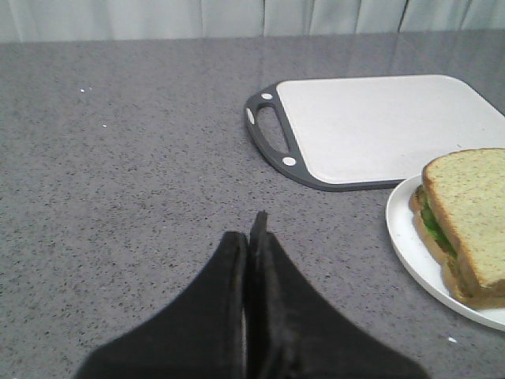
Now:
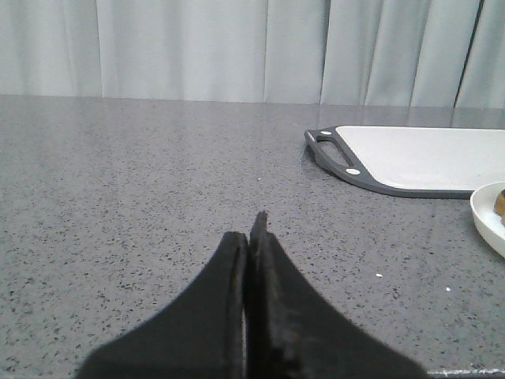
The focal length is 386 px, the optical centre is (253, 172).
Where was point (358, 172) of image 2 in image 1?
[294, 162]
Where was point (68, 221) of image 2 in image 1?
[18, 265]
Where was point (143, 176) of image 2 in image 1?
[83, 185]
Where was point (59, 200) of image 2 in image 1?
[4, 235]
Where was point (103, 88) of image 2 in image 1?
[19, 33]
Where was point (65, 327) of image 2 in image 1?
out of view
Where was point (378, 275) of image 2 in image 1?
hidden
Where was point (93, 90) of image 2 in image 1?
[8, 36]
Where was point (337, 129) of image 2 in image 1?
[278, 88]
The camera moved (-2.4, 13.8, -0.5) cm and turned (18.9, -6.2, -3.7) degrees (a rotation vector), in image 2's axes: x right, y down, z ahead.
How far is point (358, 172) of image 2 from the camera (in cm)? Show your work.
Match in image 1: (294, 162)
Lens distortion: small
Without the rotation = (294, 162) rotated by (-18.9, 6.2, 3.7) degrees = (337, 299)
Disparity in y = 299 - 172 = 127 px
Pixels from centre = 299 - 172 = 127 px
Depth = (focal length * move down - pixels from centre * move ahead) / disparity = (386 * 13.8 - 127 * (-0.5)) / 127 = (5326.8 - (-63.5)) / 127 = 5390.3 / 127 = 42.4 cm
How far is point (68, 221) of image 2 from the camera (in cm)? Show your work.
Match in image 1: (18, 265)
Lens distortion: small
Without the rotation = (18, 265) rotated by (-18.9, 6.2, 3.7) degrees = (35, 389)
Disparity in y = 389 - 221 = 168 px
Pixels from centre = 389 - 172 = 217 px
Depth = (focal length * move down - pixels from centre * move ahead) / disparity = (386 * 13.8 - 217 * (-0.5)) / 168 = (5326.8 - (-108.5)) / 168 = 5435.3 / 168 = 32.4 cm
